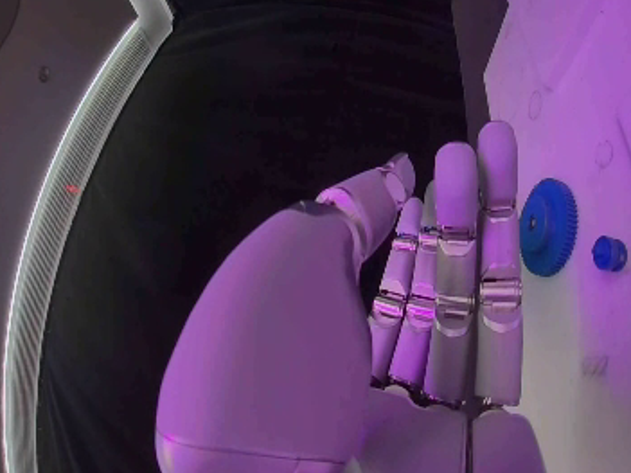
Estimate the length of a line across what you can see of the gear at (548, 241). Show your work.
Real size: about 5.6 cm
Edge pixels: (548, 178), (548, 276)
Apparent size = 276 - 178 = 98 px
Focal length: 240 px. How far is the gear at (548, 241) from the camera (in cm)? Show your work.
Distance = focal length * real size / apparent size = 240 * 5.6 / 98 = 13.7 cm
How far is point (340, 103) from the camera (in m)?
0.783
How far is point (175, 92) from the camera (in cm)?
88.9
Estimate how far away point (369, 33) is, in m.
0.856
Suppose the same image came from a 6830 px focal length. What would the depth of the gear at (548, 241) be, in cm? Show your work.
Distance = focal length * real size / apparent size = 6830 * 5.6 / 98 = 390.3 cm
